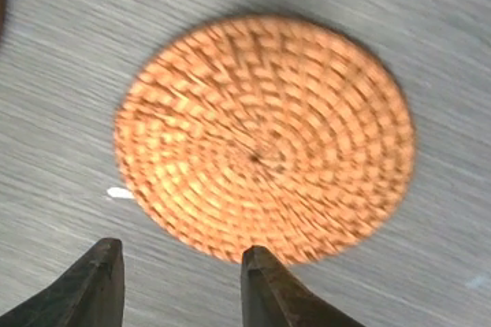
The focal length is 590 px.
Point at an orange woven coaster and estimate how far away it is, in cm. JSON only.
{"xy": [266, 127], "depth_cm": 20.6}
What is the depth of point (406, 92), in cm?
19.6
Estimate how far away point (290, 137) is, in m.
0.207
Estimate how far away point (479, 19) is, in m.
0.177
